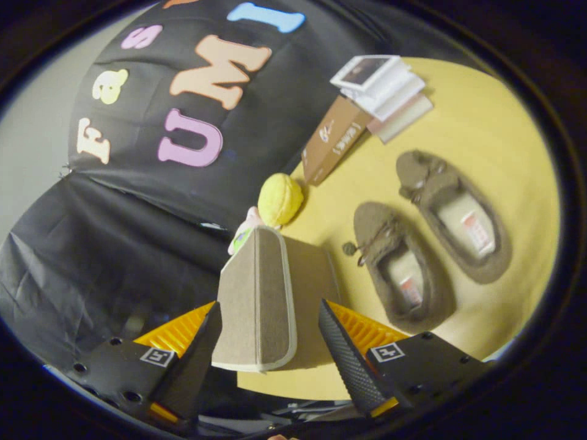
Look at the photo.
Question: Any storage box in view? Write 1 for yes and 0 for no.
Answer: 1

